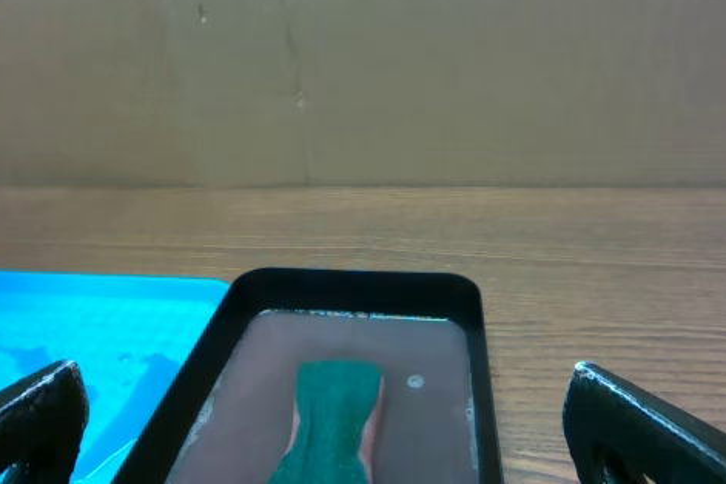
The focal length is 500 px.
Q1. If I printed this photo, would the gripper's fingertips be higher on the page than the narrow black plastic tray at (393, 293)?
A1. no

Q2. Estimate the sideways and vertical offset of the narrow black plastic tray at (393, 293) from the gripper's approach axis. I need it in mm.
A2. 53 mm right, 151 mm down

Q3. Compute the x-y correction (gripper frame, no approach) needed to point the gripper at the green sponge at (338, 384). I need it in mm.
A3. 9 mm right, 165 mm down

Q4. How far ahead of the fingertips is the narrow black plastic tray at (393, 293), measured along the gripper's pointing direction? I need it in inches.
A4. ~9.9 in

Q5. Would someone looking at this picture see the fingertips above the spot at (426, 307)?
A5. no

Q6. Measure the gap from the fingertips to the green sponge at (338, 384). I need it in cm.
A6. ~23.7 cm

